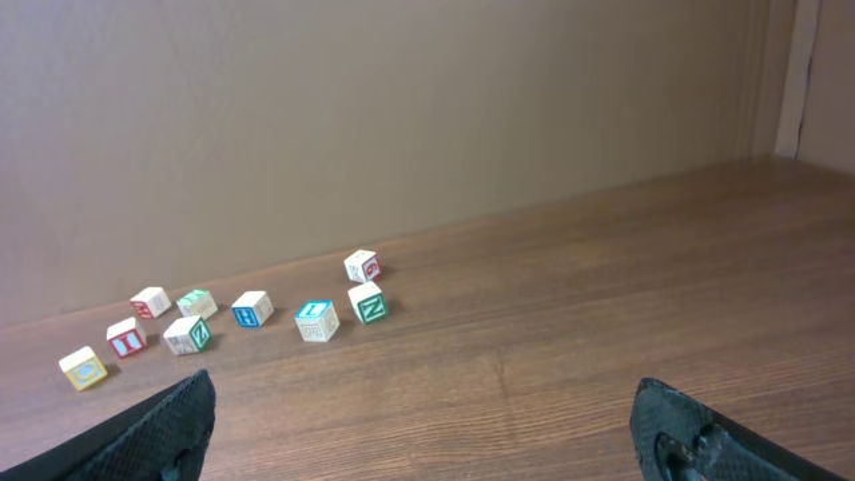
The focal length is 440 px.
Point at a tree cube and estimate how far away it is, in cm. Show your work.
Pixel: (82, 366)
Opposite edges: (73, 353), (92, 384)
Apparent size = √((92 - 73)² + (384 - 353)²) = 36 px
True size ≈ 3.9 cm
Distance = focal length · true size / apparent size = 440 · 3.9 / 36 = 47.7 cm
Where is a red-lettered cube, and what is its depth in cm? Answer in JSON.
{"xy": [361, 265], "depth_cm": 52.2}
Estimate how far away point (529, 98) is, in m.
0.565
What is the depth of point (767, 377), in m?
0.293
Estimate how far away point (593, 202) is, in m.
0.596
